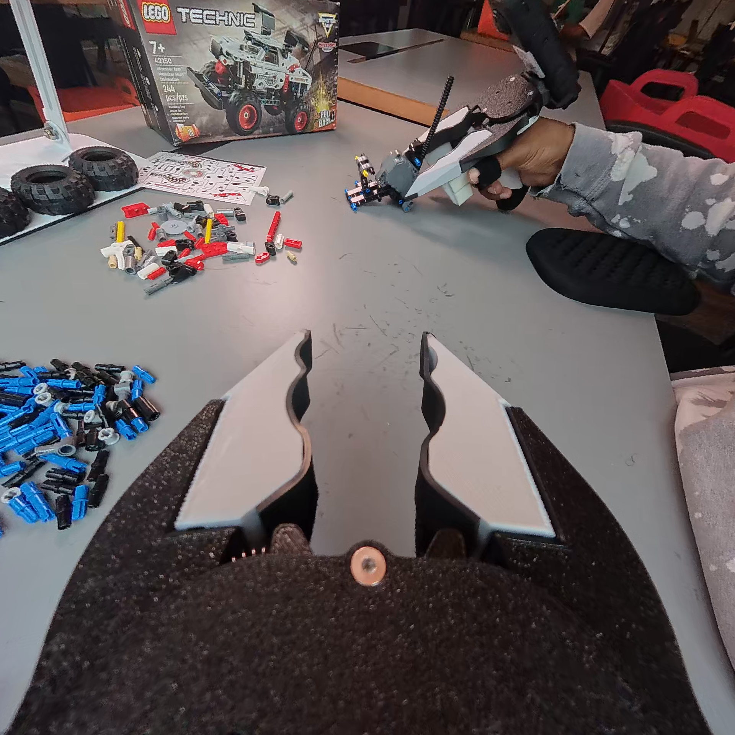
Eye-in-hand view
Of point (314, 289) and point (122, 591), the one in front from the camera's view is point (122, 591).
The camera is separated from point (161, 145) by 410 mm.
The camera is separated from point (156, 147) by 403 mm.
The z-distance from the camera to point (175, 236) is 299 mm.
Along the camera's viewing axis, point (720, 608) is 159 mm out.
